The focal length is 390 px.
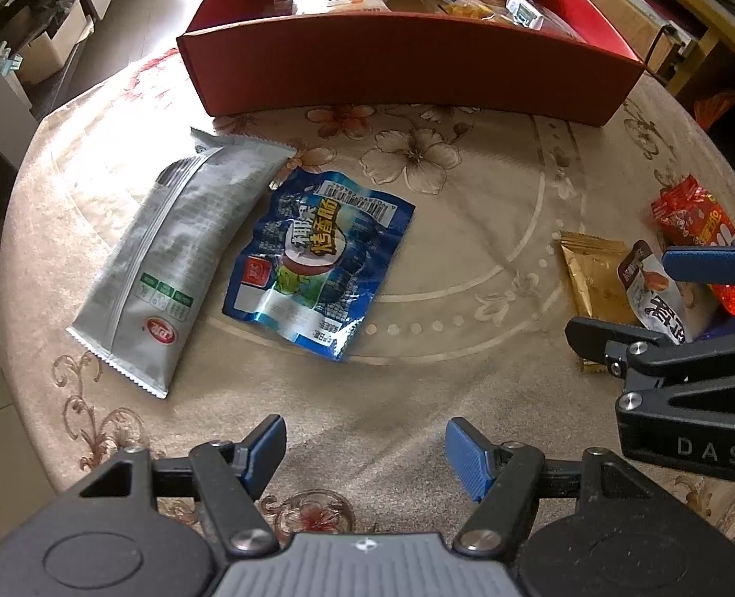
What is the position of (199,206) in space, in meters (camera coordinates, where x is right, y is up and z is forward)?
(-0.081, 0.046, 0.173)

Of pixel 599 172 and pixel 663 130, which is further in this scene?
pixel 663 130

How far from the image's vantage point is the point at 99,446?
0.153m

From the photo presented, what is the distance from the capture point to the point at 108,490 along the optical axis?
0.233 ft

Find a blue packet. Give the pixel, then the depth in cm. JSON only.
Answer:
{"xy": [318, 258], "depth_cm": 17.5}

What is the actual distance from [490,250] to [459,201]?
33mm

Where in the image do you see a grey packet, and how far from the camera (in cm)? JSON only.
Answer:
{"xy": [179, 253], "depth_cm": 16.9}

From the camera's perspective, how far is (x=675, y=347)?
0.090m

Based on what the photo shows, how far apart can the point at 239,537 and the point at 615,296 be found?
8.02 inches

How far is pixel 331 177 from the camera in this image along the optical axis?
0.642 ft

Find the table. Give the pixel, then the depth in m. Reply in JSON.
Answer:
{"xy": [467, 232], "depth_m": 0.198}

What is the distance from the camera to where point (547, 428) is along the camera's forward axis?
0.165 metres

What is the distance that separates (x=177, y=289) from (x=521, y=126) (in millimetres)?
229

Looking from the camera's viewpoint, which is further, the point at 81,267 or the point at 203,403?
the point at 81,267

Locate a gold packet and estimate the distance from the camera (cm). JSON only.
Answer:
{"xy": [595, 274], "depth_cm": 18.5}

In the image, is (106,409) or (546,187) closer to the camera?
(106,409)

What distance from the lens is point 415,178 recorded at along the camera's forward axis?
0.208 meters

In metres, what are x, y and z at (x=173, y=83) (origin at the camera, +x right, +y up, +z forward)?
(-0.146, 0.168, 0.238)

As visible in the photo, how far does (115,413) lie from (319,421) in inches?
4.17

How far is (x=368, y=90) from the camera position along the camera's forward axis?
0.708ft

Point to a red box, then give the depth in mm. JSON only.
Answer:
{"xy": [415, 70], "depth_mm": 201}

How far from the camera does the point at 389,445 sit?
161 mm

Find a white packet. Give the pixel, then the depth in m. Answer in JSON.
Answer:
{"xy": [660, 300], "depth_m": 0.176}
